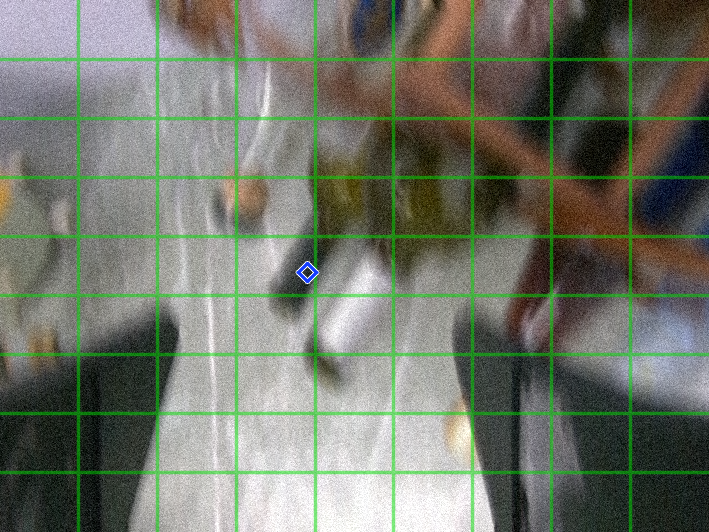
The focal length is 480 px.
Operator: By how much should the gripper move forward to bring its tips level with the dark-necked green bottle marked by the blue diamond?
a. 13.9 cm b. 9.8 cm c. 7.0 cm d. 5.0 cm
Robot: a
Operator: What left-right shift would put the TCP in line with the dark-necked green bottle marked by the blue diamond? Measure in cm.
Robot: Left 1.4 cm.
